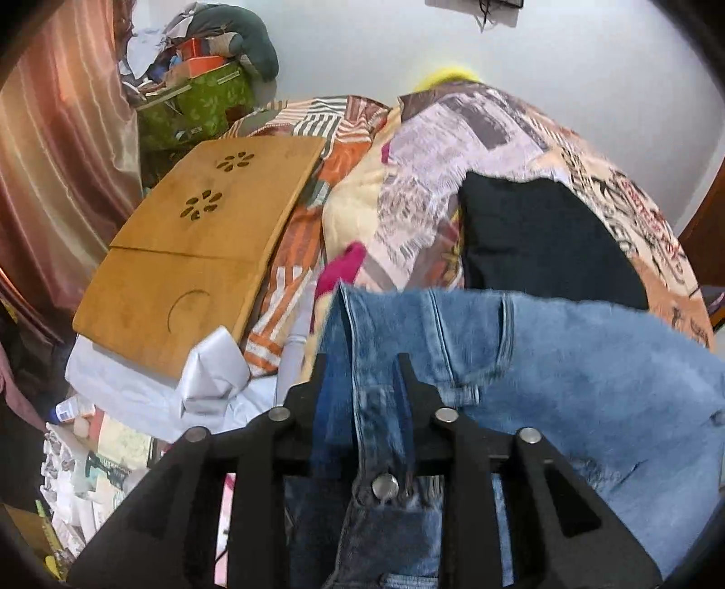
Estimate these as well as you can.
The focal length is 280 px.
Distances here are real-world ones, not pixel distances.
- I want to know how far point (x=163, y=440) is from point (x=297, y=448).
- 15.9 inches
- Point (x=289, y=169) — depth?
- 19.2 inches
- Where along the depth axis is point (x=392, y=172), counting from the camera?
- 17.9 inches
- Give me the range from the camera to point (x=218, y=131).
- 39.6 inches
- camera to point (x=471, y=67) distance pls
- 33.7 inches
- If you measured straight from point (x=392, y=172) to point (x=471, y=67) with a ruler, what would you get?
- 38.2 inches
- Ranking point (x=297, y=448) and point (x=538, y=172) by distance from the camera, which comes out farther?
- Point (x=538, y=172)
